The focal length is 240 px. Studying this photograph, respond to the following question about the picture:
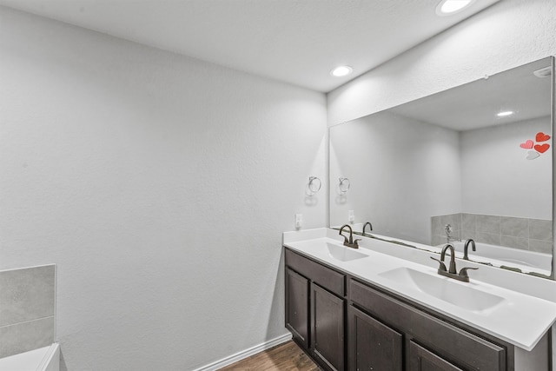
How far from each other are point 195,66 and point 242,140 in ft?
2.28

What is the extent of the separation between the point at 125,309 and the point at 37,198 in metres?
0.91

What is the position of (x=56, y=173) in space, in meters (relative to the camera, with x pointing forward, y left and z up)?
(1.53, 1.38, 0.08)

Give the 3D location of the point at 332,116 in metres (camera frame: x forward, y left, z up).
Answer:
(2.62, -0.58, 0.74)

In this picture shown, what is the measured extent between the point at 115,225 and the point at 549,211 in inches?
100

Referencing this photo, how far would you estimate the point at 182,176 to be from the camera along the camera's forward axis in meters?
1.92

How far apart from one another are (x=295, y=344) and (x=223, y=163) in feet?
6.06

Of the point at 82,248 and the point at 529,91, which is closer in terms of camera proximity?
the point at 529,91

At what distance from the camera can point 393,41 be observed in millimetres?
1754

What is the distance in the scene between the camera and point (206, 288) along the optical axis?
201 centimetres

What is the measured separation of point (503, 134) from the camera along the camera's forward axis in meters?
1.42

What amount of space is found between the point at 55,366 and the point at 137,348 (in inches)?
17.7

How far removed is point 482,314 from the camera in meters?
1.25

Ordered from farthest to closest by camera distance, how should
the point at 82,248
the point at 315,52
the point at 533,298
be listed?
the point at 315,52 → the point at 82,248 → the point at 533,298

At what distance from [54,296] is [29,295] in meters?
0.12

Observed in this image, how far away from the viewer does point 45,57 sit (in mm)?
1498

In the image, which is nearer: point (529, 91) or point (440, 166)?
point (529, 91)

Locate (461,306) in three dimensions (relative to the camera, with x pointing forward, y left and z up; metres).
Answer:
(1.41, -1.06, -0.69)

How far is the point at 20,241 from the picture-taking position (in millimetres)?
1441

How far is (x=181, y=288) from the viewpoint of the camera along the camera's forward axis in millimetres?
1906

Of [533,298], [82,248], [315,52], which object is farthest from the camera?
[315,52]

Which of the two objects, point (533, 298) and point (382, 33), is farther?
point (382, 33)

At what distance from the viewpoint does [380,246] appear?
2.08 metres
